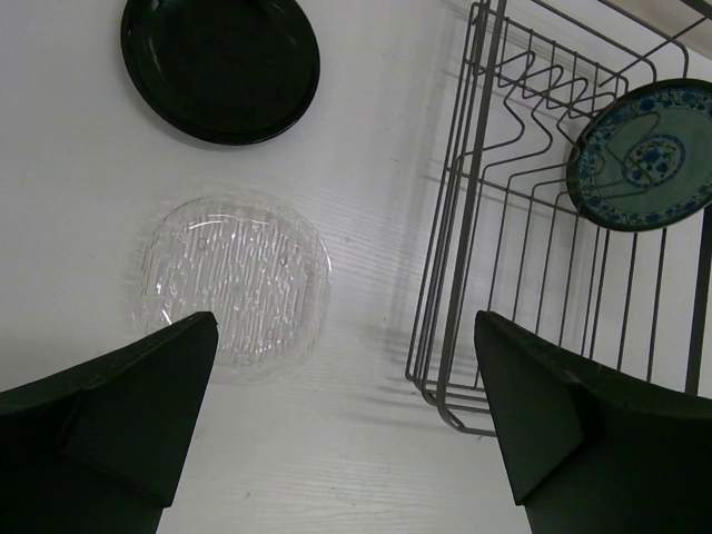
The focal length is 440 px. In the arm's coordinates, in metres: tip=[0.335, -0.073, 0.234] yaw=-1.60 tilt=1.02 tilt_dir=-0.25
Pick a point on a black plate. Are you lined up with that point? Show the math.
Black plate: pixel (226, 69)
Where the gripper would land if lowered straight down: (260, 317)
Offset right in the picture ≈ -0.033 m
Offset up in the picture ≈ 0.197 m
Picture right, in the arm's axes = (cos(yaw), sin(yaw)) = (cos(-1.60), sin(-1.60)) = (-0.029, -1.000)
Picture up, in the arm's axes = (-sin(yaw), cos(yaw)) = (1.000, -0.029)
Move = offset right * picture right + offset up * picture up = -0.033 * (-0.029, -1.000) + 0.197 * (1.000, -0.029) = (0.198, 0.027) m
New position = tip + move = (0.335, -0.073) + (0.198, 0.027) = (0.533, -0.046) m
Length of the move = sqrt(0.198^2 + 0.027^2) = 0.200 m
Lined up (within 0.02 m)? 0.200 >= 0.02, so no
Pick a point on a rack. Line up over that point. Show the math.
Rack: pixel (596, 289)
Where the gripper would land if lowered straight down: (260, 317)
Offset right in the picture ≈ 0.359 m
Offset up in the picture ≈ 0.028 m
Picture right, in the arm's axes = (cos(yaw), sin(yaw)) = (cos(-1.60), sin(-1.60)) = (-0.029, -1.000)
Picture up, in the arm's axes = (-sin(yaw), cos(yaw)) = (1.000, -0.029)
Move = offset right * picture right + offset up * picture up = 0.359 * (-0.029, -1.000) + 0.028 * (1.000, -0.029) = (0.018, -0.360) m
New position = tip + move = (0.335, -0.073) + (0.018, -0.360) = (0.353, -0.433) m
Length of the move = sqrt(0.018^2 + (-0.360)^2) = 0.360 m
Lined up before the move (within 0.02 m)? 0.360 >= 0.02, so no
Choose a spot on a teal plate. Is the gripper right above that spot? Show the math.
Teal plate: pixel (639, 171)
Where the gripper would land if lowered straight down: (260, 317)
Offset right in the picture ≈ 0.341 m
Offset up in the picture ≈ 0.135 m
Picture right, in the arm's axes = (cos(yaw), sin(yaw)) = (cos(-1.60), sin(-1.60)) = (-0.029, -1.000)
Picture up, in the arm's axes = (-sin(yaw), cos(yaw)) = (1.000, -0.029)
Move = offset right * picture right + offset up * picture up = 0.341 * (-0.029, -1.000) + 0.135 * (1.000, -0.029) = (0.125, -0.345) m
New position = tip + move = (0.335, -0.073) + (0.125, -0.345) = (0.460, -0.418) m
Length of the move = sqrt(0.125^2 + (-0.345)^2) = 0.367 m
Lined up (within 0.02 m)? 0.367 >= 0.02, so no
